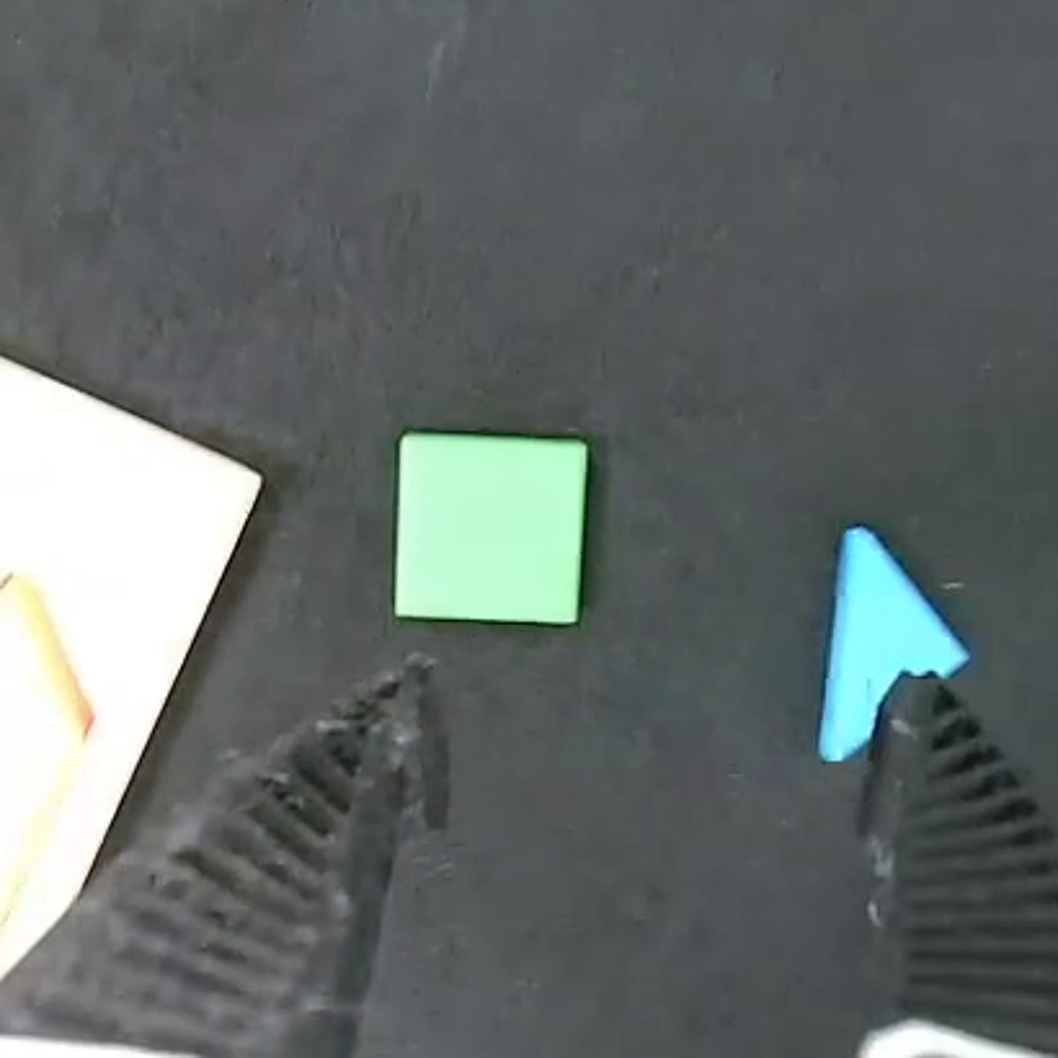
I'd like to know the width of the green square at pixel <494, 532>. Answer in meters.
0.037 m
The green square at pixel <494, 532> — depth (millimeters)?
227 mm
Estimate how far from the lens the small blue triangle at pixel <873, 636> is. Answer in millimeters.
234 mm
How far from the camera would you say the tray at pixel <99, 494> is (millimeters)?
229 mm
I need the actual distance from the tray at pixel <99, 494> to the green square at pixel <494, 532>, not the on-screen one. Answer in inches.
3.0 in
